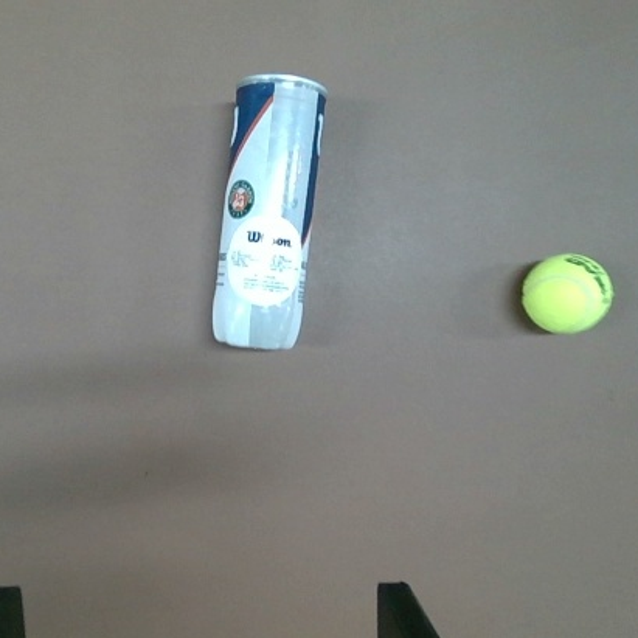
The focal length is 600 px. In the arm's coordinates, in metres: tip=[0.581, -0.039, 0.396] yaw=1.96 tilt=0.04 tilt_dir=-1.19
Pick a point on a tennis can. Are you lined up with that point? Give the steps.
Tennis can: pixel (270, 210)
Spot straight below the gripper: (243, 390)
Offset right in the image ≈ 0.025 m
Offset up in the image ≈ 0.152 m
Image right, in the arm's axes = (cos(yaw), sin(yaw)) = (cos(1.96), sin(1.96)) = (-0.379, 0.925)
Image up, in the arm's axes = (-sin(yaw), cos(yaw)) = (-0.925, -0.379)
Move = offset right × image right + offset up × image up = 0.025 × (-0.379, 0.925) + 0.152 × (-0.925, -0.379) = (-0.150, -0.034) m
Target = tip + move = (0.581, -0.039) + (-0.150, -0.034) = (0.431, -0.073) m
Length of the move = √((-0.150)² + (-0.034)²) = 0.154 m
Lined up (within 0.02 m)? 0.154 ≥ 0.02, so no
